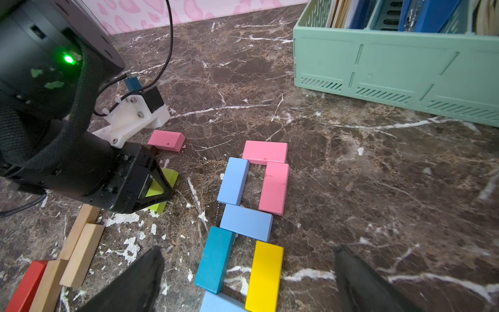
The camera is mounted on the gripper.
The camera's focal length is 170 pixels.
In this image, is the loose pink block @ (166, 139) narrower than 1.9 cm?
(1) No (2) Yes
1
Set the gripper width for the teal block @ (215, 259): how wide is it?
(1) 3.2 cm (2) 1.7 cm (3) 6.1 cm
1
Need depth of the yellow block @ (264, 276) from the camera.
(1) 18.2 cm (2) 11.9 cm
1
